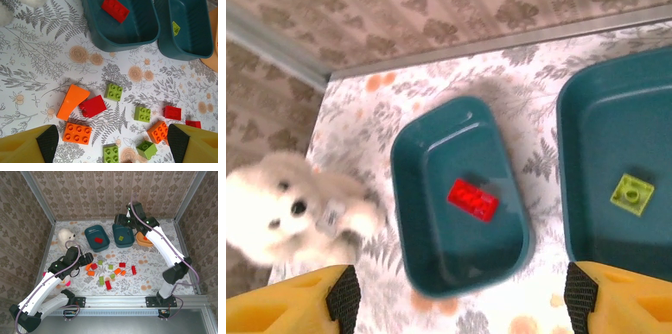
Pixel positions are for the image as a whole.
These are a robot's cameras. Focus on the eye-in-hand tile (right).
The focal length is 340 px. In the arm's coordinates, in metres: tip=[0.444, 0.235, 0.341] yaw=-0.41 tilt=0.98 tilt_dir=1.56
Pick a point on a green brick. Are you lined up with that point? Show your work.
Green brick: pixel (631, 193)
Going straight down, the gripper lands at: (615, 294)
Offset right in the image ≈ 0.036 m
Offset up in the image ≈ 0.100 m
Image right, in the arm's axes = (cos(yaw), sin(yaw)) = (cos(-0.41), sin(-0.41)) = (0.917, -0.399)
Image up, in the arm's axes = (-sin(yaw), cos(yaw)) = (0.399, 0.917)
Move = offset right × image right + offset up × image up = 0.036 × (0.917, -0.399) + 0.100 × (0.399, 0.917) = (0.073, 0.077) m
Goal = tip + move = (0.444, 0.235) + (0.073, 0.077) = (0.517, 0.312) m
Distance to move = √(0.073² + 0.077²) = 0.106 m
Lined up (within 0.02 m)? 0.106 ≥ 0.02, so no
